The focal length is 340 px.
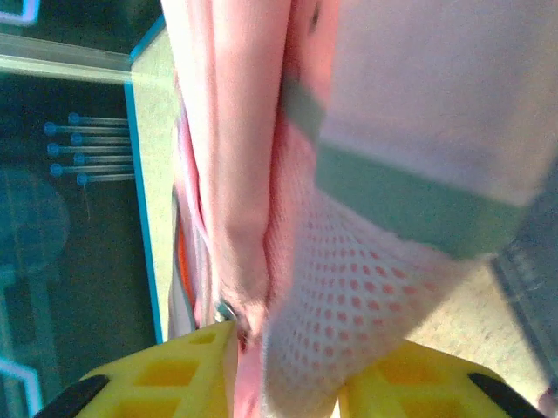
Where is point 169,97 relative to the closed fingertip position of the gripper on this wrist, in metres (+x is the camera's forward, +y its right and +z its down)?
(0.407, -0.164, -0.205)

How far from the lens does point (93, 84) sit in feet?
2.117

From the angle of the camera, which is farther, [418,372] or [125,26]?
[125,26]

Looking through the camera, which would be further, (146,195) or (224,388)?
(146,195)

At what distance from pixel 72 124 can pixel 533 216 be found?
0.702m

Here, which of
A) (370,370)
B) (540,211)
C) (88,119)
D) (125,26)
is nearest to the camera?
(370,370)

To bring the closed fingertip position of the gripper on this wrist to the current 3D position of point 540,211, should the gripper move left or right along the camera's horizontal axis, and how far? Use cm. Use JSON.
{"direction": "right", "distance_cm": 12.4}

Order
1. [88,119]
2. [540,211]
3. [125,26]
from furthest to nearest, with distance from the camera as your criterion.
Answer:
[88,119] → [125,26] → [540,211]

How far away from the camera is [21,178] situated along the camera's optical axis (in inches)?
22.68

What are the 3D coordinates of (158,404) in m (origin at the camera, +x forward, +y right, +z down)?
(0.059, -0.021, 0.034)

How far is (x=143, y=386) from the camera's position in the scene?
6.3cm

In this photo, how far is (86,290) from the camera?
0.638 meters

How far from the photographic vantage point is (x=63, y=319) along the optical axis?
61.3 cm

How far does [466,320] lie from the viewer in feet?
0.672

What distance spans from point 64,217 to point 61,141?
0.138 meters

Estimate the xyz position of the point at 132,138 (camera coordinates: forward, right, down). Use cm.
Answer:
(68.0, -29.7, -14.9)

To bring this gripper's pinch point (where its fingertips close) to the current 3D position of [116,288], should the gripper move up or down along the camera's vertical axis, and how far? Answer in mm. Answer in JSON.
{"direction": "down", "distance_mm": 117}

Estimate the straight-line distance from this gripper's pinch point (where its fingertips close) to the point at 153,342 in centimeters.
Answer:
72.5

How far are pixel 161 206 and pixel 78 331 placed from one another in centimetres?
29.6

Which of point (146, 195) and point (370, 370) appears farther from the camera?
point (146, 195)

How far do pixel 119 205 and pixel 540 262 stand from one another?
26.80 inches

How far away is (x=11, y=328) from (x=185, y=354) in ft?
2.219

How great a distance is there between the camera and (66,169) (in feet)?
2.026

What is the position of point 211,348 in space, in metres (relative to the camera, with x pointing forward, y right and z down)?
(0.074, -0.015, 0.030)

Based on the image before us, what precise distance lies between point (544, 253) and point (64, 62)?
2.364ft

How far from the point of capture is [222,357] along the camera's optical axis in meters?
0.071

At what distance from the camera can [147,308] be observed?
71.3 centimetres
